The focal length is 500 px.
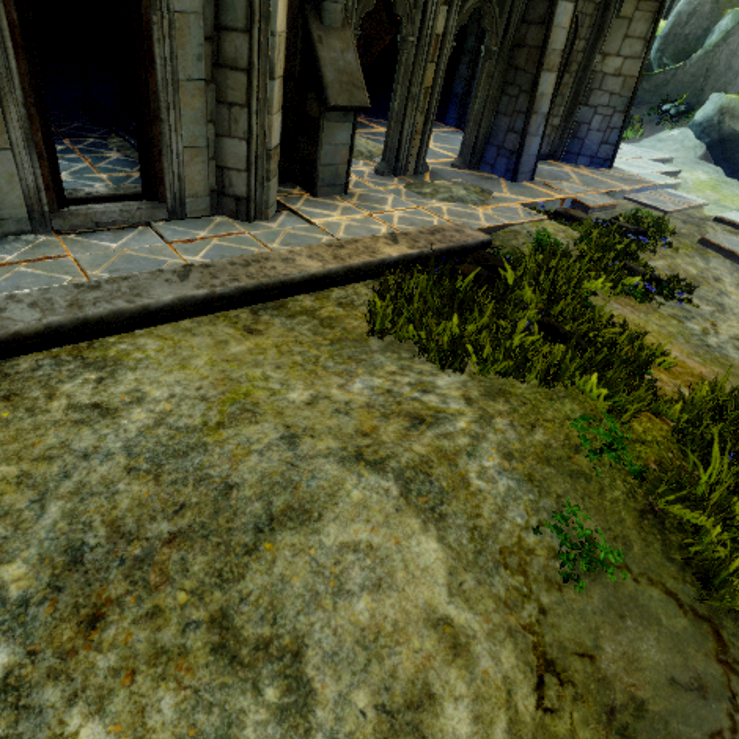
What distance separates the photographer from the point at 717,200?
44.4 feet

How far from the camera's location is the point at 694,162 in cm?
1754

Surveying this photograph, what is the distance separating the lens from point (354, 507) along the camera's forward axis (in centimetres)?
291

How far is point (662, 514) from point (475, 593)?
1661 millimetres

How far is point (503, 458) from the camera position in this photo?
350 cm

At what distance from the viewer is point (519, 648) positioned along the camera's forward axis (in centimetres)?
265

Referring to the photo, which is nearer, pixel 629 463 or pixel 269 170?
pixel 629 463

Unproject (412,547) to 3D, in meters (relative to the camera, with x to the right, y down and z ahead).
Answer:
(0.24, 1.02, 2.83)

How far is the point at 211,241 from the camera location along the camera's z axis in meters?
6.39

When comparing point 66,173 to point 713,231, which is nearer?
point 66,173

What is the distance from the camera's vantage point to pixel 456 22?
9.29 metres

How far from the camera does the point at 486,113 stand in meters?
10.8

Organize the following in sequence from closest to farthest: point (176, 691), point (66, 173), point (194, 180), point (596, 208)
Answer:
point (176, 691) → point (194, 180) → point (66, 173) → point (596, 208)

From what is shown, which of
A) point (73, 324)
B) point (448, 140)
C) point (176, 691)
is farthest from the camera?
point (448, 140)

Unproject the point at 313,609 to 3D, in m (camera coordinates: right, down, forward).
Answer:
(-0.31, 1.29, 2.61)

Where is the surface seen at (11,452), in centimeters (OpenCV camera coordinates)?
(-240, 56, 319)

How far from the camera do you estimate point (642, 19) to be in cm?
1191

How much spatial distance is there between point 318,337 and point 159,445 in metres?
2.03

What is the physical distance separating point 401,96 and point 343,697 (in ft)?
31.3

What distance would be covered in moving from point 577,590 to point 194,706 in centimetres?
220

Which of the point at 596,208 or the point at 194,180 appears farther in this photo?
the point at 596,208

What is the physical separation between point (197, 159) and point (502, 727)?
22.0 feet

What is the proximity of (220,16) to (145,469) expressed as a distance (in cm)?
540
